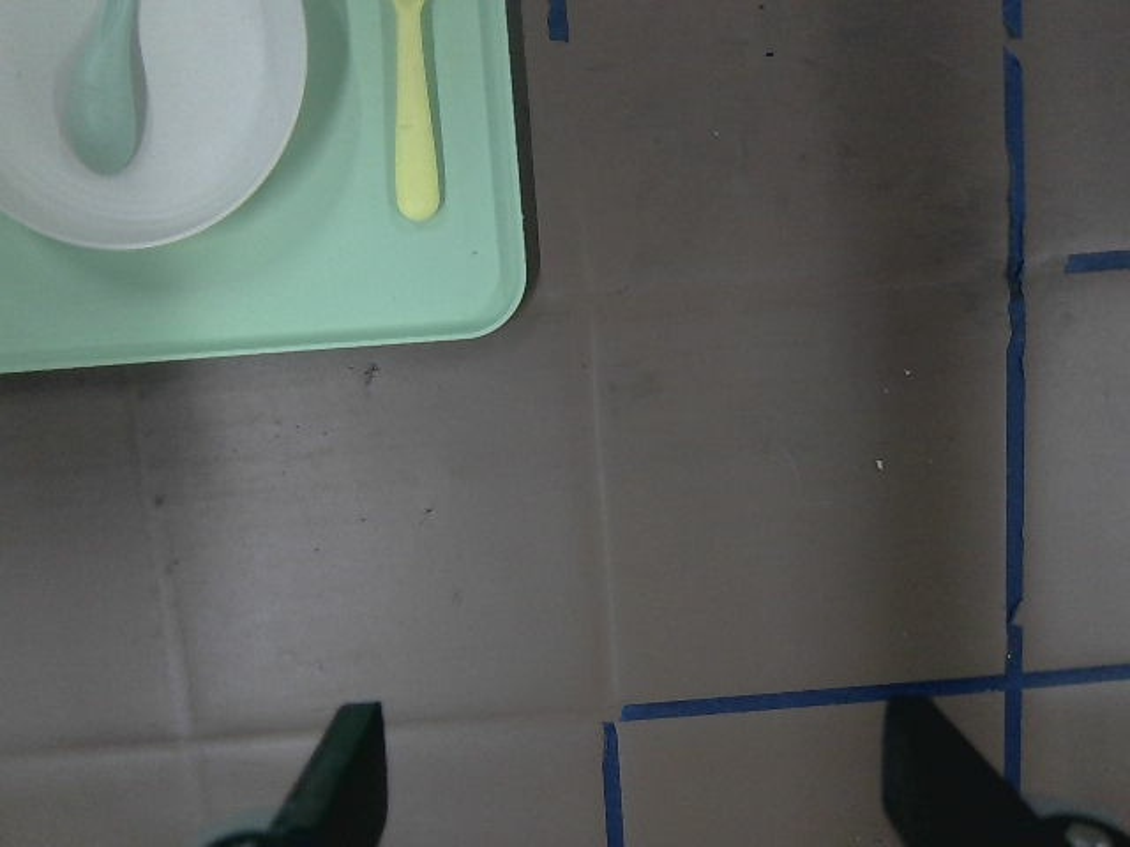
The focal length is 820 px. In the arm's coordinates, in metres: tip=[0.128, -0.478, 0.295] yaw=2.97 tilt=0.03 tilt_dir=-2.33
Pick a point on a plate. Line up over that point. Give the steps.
Plate: at (225, 60)
Where the gripper would land: (586, 488)
Error right in the picture: about -0.178 m
Error up in the picture: about 0.227 m
Picture right, in the arm's axes = (cos(yaw), sin(yaw)) = (cos(2.97), sin(2.97)) = (-0.985, 0.171)
Picture up, in the arm's axes = (-sin(yaw), cos(yaw)) = (-0.171, -0.985)
Move = error right * picture right + error up * picture up = -0.178 * (-0.985, 0.171) + 0.227 * (-0.171, -0.985) = (0.137, -0.254) m
New position = tip + move = (0.128, -0.478) + (0.137, -0.254) = (0.265, -0.732) m
Distance to move = sqrt(0.137^2 + (-0.254)^2) = 0.289 m
Lined up to begin with (within 0.02 m)? 0.289 >= 0.02, so no
